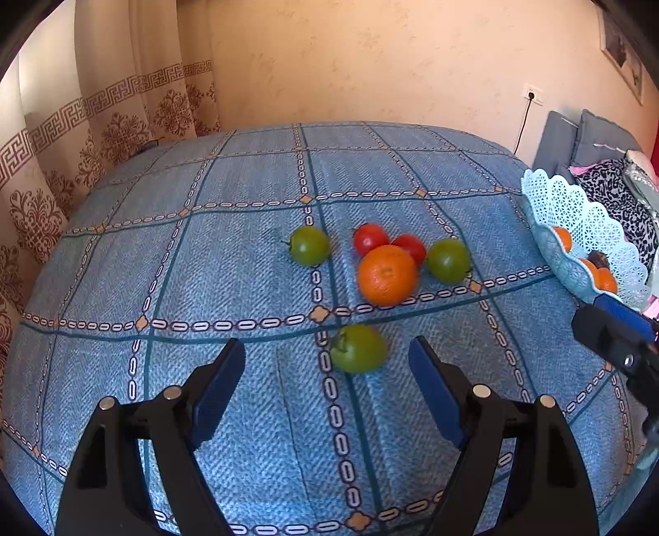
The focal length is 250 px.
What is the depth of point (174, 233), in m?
0.20
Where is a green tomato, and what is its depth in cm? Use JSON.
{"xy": [357, 348], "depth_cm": 12.3}
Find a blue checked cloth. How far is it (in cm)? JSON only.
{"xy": [231, 264], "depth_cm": 18.4}
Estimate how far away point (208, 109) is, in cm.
76.2
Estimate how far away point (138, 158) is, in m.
0.35
